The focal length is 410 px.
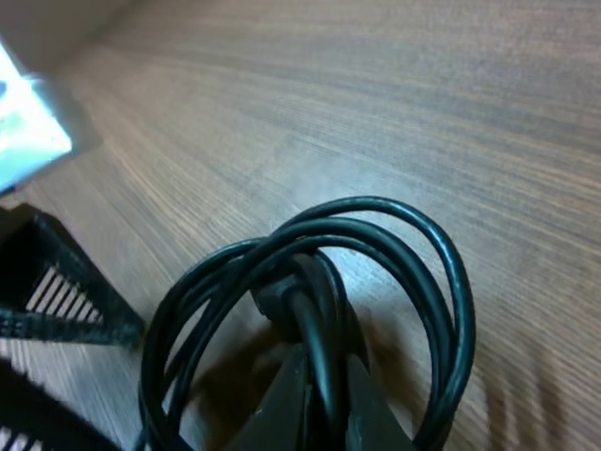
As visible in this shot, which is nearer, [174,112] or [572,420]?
[572,420]

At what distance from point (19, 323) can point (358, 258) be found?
170mm

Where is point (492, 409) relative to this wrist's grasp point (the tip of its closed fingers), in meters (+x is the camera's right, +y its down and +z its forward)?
(0.058, 0.027, 0.036)

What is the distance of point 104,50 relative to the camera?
0.610 m

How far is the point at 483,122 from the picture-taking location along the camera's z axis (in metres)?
0.200

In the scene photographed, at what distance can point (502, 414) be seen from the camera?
128 millimetres

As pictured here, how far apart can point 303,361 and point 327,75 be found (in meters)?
0.249

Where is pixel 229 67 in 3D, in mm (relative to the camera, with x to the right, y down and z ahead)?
(-65, -146, 378)

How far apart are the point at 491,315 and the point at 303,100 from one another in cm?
19.9

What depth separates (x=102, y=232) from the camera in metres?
0.316

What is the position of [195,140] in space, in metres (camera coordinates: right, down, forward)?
(-0.082, -0.067, 0.327)

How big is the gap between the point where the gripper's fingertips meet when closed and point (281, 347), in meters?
0.092

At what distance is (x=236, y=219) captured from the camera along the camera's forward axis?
9.80 inches

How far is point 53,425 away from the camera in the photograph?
0.407 ft

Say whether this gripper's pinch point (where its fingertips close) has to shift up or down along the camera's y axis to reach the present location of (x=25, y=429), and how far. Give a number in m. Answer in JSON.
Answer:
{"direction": "down", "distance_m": 0.023}

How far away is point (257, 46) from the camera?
37.5cm

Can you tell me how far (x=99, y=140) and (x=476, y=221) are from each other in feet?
1.253

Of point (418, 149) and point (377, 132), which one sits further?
point (377, 132)

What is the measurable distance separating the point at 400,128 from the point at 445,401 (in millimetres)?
163

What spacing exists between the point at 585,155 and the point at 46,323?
0.265m

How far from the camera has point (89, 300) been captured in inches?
8.61

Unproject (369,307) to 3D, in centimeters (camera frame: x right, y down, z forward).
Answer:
(3.0, 3.5, 17.3)

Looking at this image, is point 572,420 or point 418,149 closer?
point 572,420

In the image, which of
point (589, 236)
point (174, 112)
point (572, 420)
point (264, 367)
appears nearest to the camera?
point (572, 420)

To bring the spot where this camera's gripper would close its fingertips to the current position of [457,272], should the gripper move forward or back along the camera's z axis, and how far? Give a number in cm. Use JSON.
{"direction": "forward", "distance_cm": 2.2}

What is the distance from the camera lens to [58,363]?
0.828 ft

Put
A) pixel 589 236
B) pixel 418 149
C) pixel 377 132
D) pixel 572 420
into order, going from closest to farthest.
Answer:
pixel 572 420 < pixel 589 236 < pixel 418 149 < pixel 377 132
